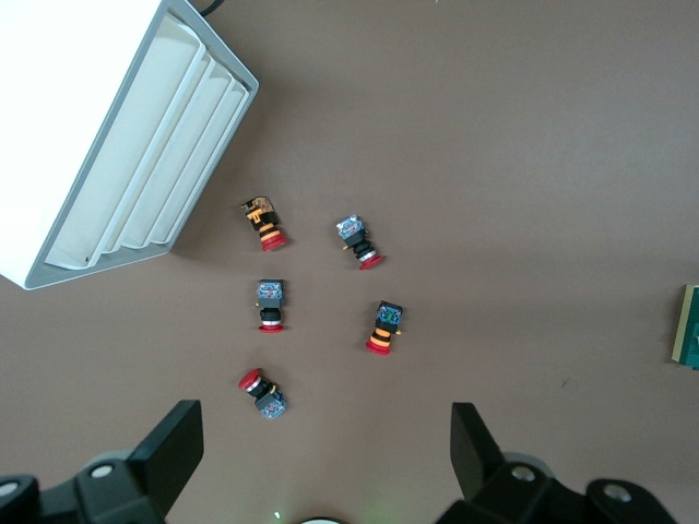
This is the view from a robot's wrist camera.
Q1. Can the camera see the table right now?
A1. yes

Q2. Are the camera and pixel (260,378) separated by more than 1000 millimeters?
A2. no

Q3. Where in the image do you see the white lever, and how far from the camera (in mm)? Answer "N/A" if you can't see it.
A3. N/A

